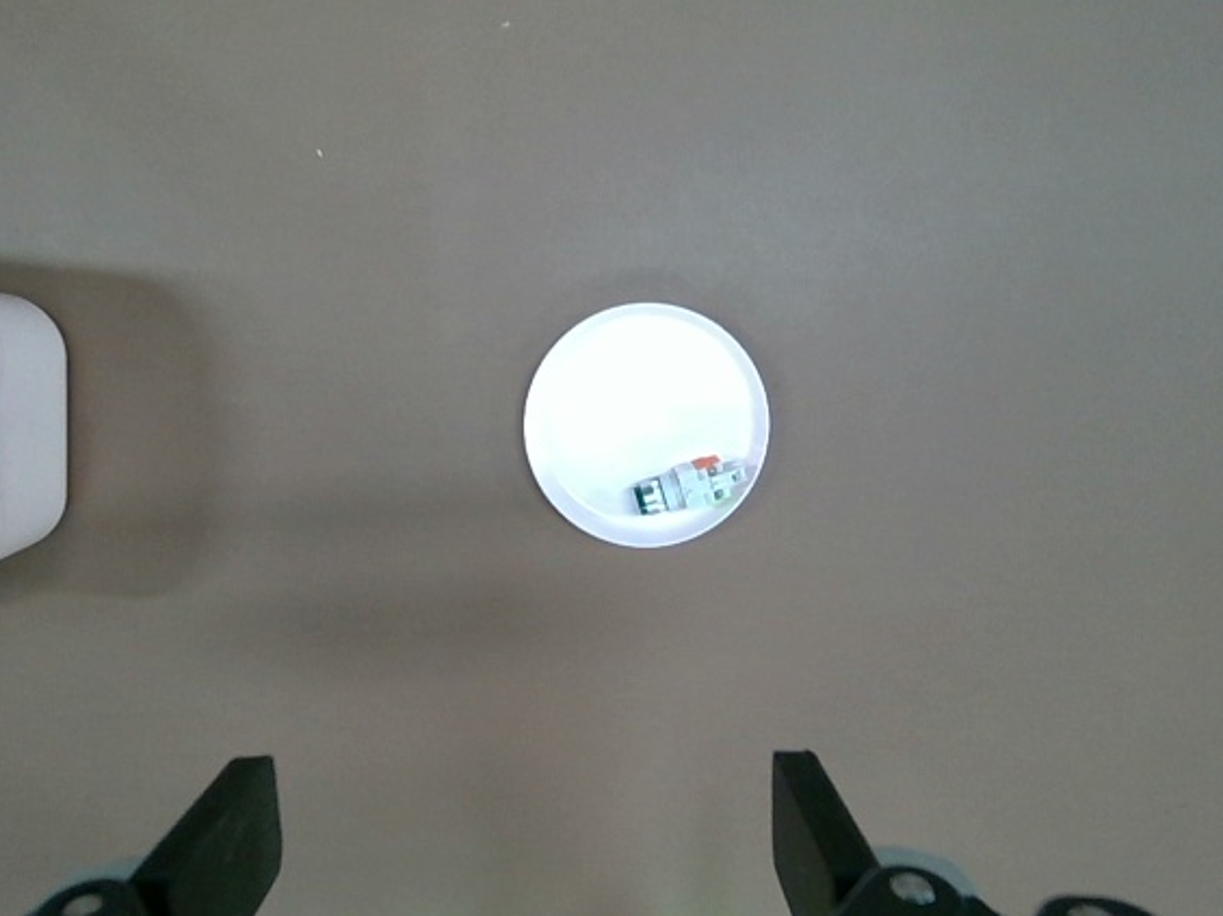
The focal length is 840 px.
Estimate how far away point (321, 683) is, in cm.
68.8
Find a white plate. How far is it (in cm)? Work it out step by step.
Location: (630, 408)
Edges: (522, 426), (769, 426)
Span in the image = 769 - 522 = 247 px
True span: about 18.7 cm
Depth = focal length * true span / span in the image = 840 * 18.7 / 247 = 63.6 cm
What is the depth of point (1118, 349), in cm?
63.2
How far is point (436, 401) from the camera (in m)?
0.651
